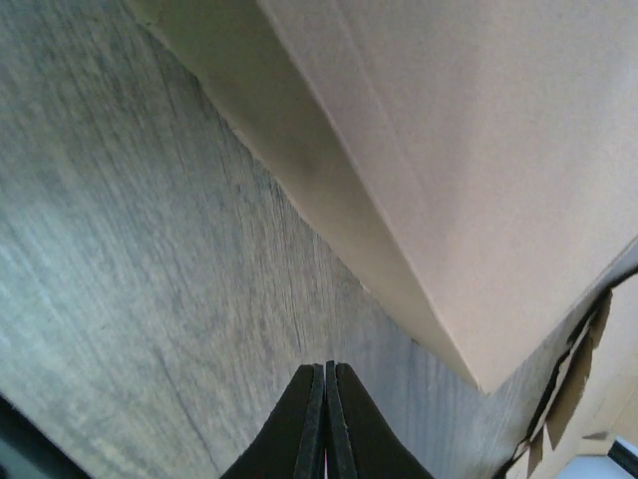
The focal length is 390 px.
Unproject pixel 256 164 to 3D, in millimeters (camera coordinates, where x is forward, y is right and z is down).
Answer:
(141, -24, -28)

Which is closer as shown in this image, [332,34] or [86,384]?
[332,34]

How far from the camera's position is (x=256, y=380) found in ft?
0.641

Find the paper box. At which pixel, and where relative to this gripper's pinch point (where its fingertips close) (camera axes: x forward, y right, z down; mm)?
[478, 150], offset (11, 42, -60)

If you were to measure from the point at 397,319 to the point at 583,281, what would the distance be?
9.7cm

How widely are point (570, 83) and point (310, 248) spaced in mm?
111

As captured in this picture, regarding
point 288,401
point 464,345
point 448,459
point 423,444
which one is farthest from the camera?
point 448,459

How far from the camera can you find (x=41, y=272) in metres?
0.120

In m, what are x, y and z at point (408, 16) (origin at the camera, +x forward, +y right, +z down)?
(0.077, 0.017, -0.045)

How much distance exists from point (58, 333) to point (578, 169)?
0.192m

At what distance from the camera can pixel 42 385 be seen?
0.137 metres

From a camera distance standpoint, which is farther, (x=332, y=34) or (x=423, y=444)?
(x=423, y=444)

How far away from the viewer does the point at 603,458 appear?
2.802ft

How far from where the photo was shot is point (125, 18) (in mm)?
102

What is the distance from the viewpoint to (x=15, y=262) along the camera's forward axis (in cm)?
11.5

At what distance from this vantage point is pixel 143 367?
0.512 feet

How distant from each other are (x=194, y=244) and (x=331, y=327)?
0.093 metres

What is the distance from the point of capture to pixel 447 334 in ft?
0.488
